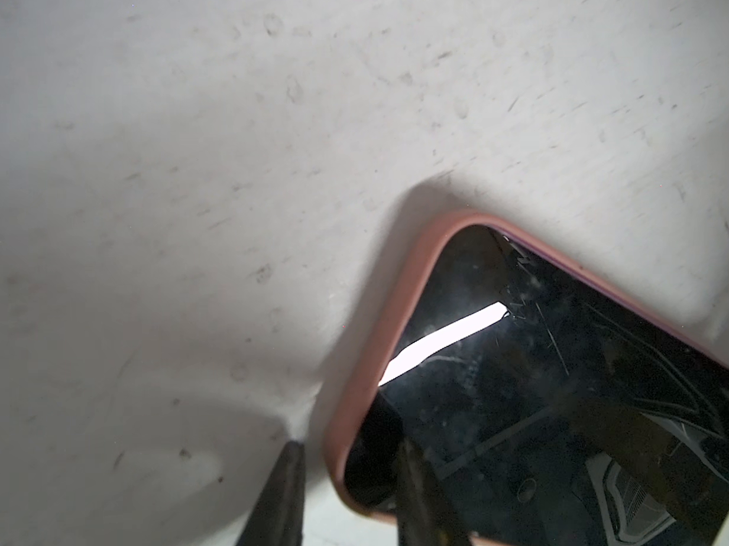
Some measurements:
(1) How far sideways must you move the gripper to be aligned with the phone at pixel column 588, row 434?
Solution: Right: 6.9 centimetres.
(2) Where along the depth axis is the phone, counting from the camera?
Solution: 11.2 centimetres.
